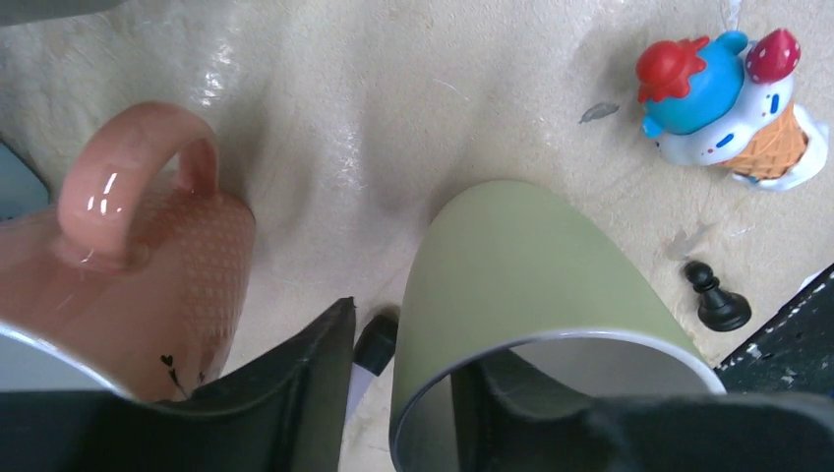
Q1. Is the gripper's aim off the ice-cream toy by no more than 4.9 cm? Write 1 for yes and 0 for no.
A1. 0

Q2. In this wrist-cam shot, is the pale green glazed ceramic mug on the left or the right side of the fingers?
A2. right

Q3. Where's the black pawn relative to the claw, left or right?
A3. right

Q4. Would the ice-cream toy remain out ahead of the end effector after it moves 6.6 cm forward? Write 1 for yes and 0 for no.
A4. 0

